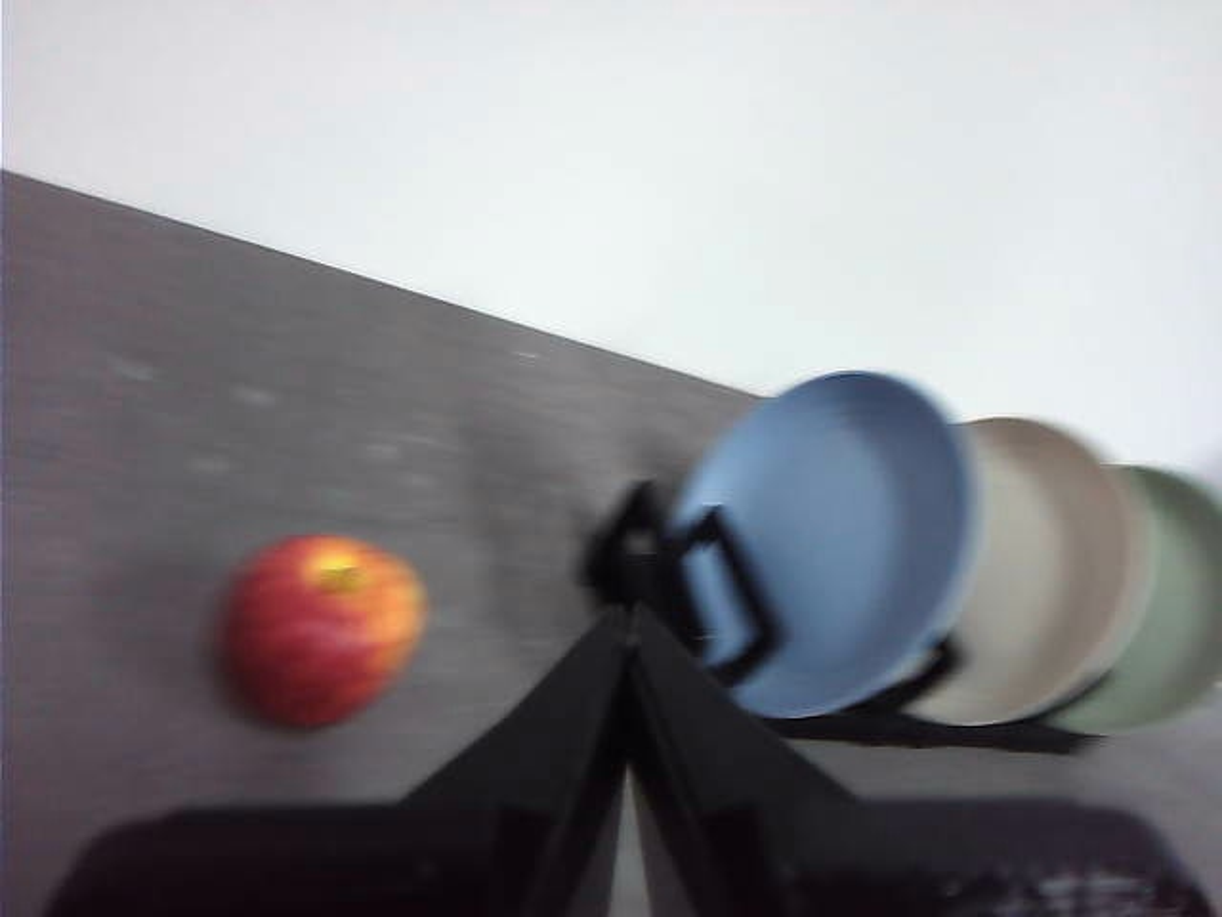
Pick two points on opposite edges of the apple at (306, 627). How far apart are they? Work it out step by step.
Real size ≈ 7.8 cm
Opposite edges: (228, 593), (401, 670)
Apparent size = √((401 - 228)² + (670 - 593)²) = 189 px
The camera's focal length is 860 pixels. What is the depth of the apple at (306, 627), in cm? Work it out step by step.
Depth = focal length · real size / apparent size = 860 · 7.8 / 189 = 35.5 cm
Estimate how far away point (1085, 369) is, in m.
0.98
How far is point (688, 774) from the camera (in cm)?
8.3
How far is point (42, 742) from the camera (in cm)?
31.8
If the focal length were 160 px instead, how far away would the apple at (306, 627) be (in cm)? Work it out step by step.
Depth = focal length · real size / apparent size = 160 · 7.8 / 189 = 6.6 cm
